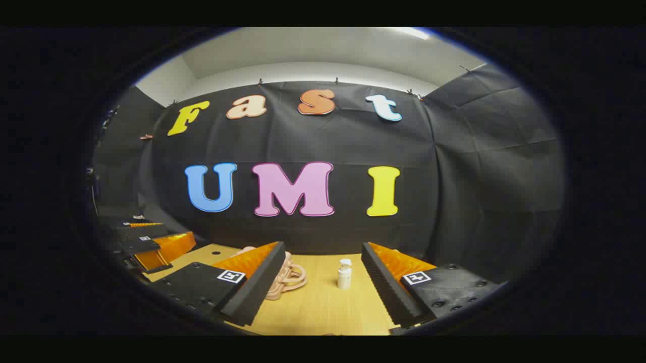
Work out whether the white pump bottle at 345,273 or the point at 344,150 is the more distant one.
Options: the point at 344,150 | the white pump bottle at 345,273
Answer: the point at 344,150
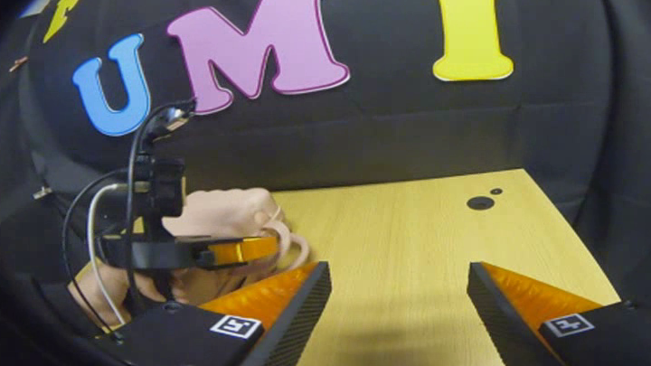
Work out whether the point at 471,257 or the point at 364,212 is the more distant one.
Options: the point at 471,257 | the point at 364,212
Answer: the point at 364,212
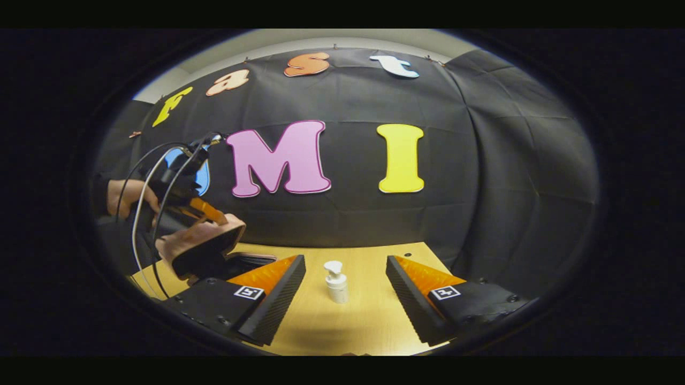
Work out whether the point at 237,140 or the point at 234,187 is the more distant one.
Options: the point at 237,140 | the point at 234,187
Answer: the point at 234,187
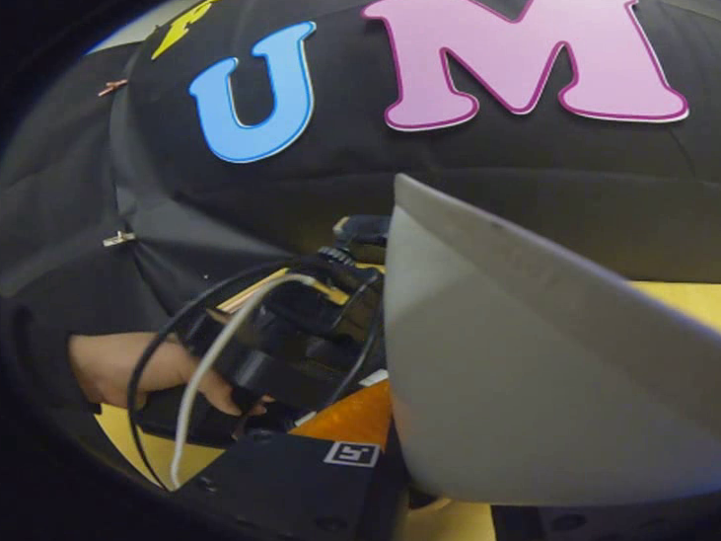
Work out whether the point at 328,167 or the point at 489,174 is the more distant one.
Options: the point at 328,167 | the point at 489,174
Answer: the point at 328,167
